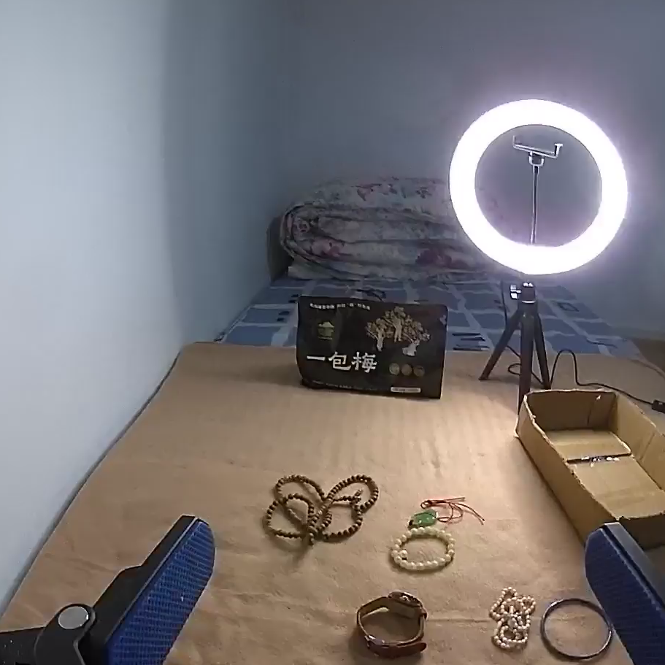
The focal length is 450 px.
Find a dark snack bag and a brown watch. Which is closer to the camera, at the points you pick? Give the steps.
Dark snack bag: pixel (363, 344), depth ≈ 69.2 cm
Brown watch: pixel (395, 602), depth ≈ 35.7 cm
Depths: 35.7 < 69.2
Answer: brown watch
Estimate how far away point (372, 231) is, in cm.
132.8
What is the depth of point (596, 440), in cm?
59.7
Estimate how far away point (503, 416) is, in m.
0.664
